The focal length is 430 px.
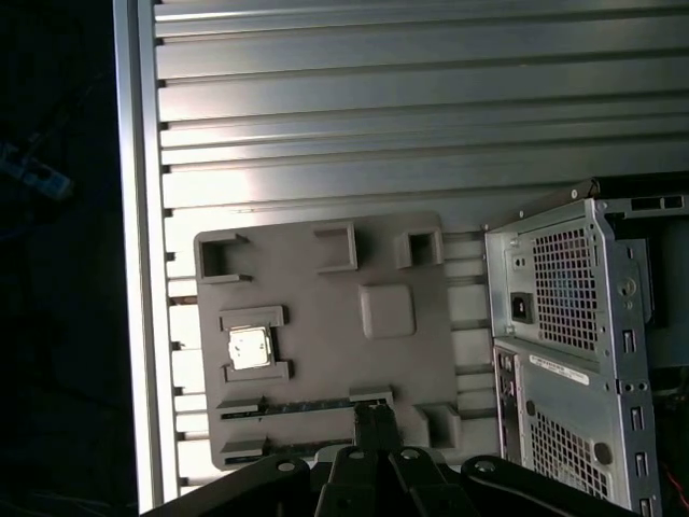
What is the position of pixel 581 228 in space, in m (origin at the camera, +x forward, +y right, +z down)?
(0.254, 0.144, -0.023)

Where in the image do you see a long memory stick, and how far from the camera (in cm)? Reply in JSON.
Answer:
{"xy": [296, 406], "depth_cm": 36.3}

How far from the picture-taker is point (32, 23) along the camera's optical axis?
4.070 ft

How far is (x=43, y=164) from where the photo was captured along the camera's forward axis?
1206mm

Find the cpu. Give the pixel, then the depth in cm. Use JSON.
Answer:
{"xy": [251, 349], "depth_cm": 36.0}

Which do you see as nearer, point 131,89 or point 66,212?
point 131,89

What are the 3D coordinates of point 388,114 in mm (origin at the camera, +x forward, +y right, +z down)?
(389, 42, -139)

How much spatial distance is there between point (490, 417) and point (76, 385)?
1.20m

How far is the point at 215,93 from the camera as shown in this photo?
389 mm

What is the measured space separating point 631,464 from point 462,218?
0.755 feet

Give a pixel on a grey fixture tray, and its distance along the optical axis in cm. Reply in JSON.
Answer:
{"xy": [322, 323], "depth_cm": 37.3}

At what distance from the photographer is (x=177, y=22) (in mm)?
392

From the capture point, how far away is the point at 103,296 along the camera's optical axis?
118.6 centimetres

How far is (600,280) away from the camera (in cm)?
21.5

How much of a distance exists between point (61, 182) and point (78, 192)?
0.176 ft

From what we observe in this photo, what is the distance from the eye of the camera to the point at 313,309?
37.3cm

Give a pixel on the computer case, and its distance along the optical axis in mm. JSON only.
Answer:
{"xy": [571, 312], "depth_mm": 271}

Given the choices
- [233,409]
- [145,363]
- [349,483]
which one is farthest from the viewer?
[145,363]

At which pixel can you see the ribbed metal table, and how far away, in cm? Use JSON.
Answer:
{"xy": [378, 108], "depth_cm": 39.0}

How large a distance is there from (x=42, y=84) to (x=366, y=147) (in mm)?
1299

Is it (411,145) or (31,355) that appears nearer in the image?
(411,145)

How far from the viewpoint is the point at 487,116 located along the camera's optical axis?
0.39 metres
